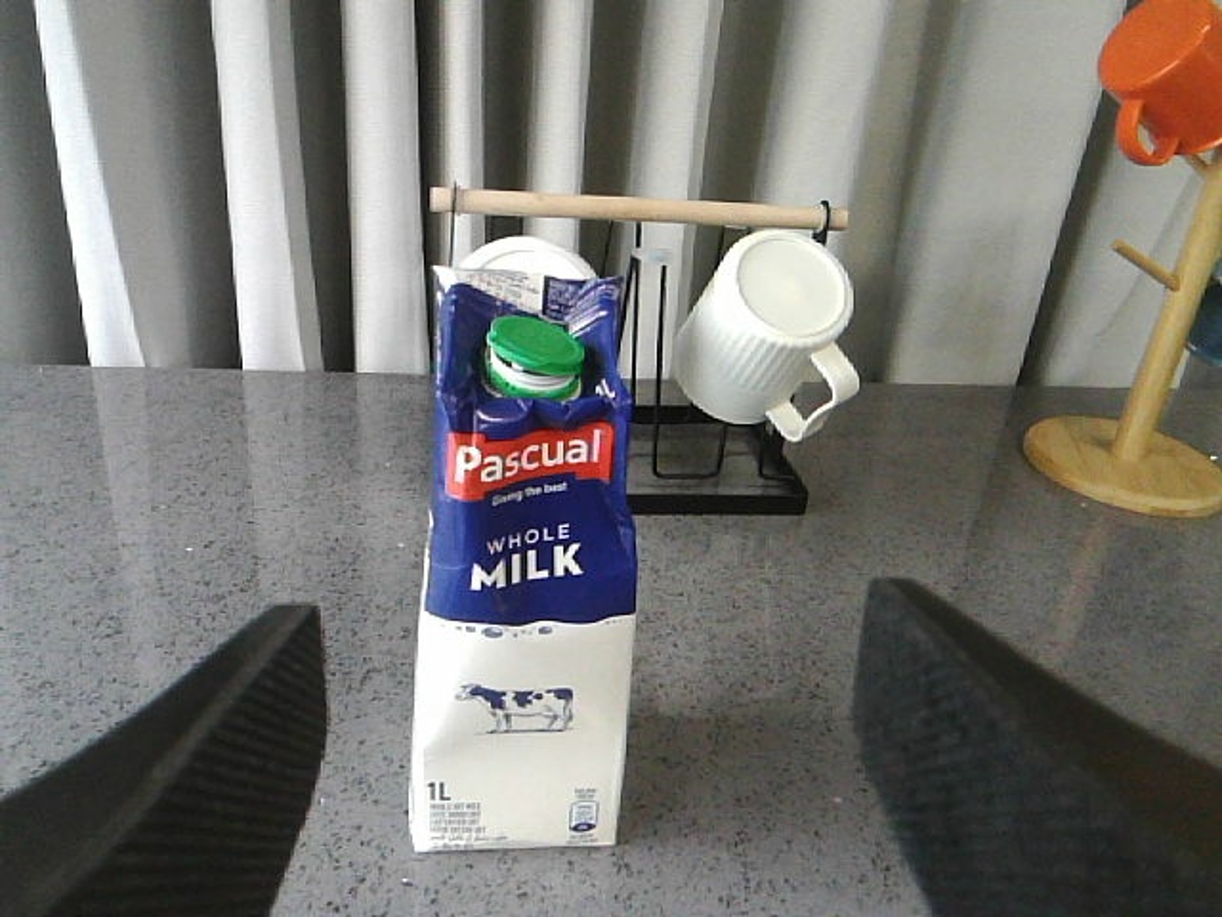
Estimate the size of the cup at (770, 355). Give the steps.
True size ≈ 11.4 cm
Edge pixels: (732, 421), (832, 254)
Apparent size = √((832 - 732)² + (421 - 254)²) = 195 px
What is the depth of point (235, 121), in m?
0.63
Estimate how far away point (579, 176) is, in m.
0.68
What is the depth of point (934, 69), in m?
0.72
